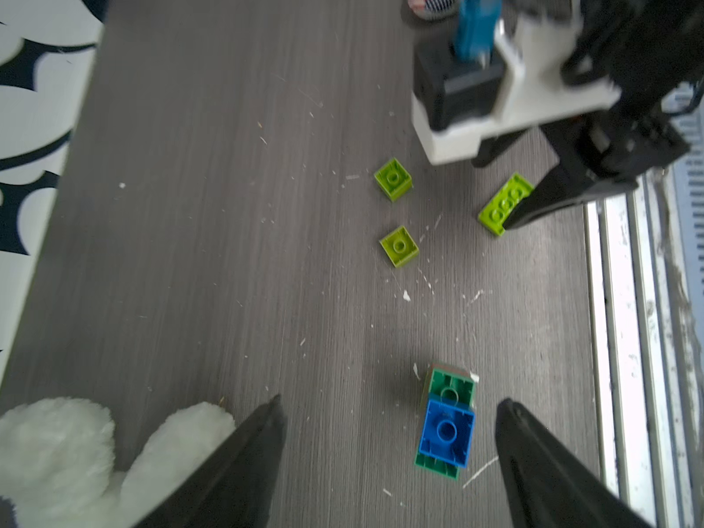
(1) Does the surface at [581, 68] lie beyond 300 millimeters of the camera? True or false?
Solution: false
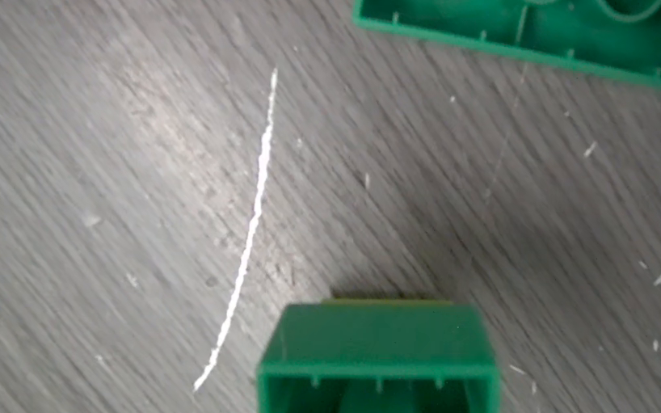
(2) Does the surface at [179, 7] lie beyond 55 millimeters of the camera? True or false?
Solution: true
